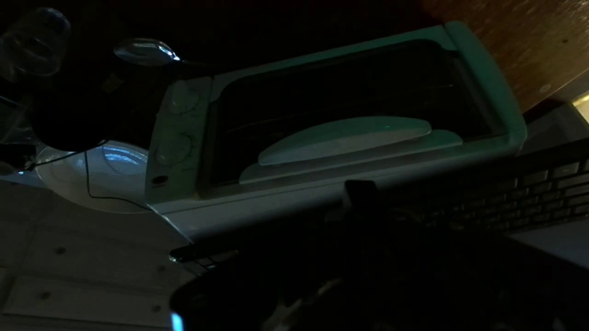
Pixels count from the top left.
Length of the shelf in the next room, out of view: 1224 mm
Compute the norm of the vector from the dark door panel seen at (340, 99) to the spot at pixel (77, 295). Round it.
1.51 metres
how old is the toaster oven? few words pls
Can't tell from the photo.
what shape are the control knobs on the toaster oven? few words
Round.
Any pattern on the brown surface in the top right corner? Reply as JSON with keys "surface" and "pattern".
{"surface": "brown, top right corner", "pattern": "wood grain"}
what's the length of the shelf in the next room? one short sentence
The shelf in the next room is 1224 mm long.
What distance separates the dark door panel seen at (340, 99) from the camera? Round it.
0.37 metres
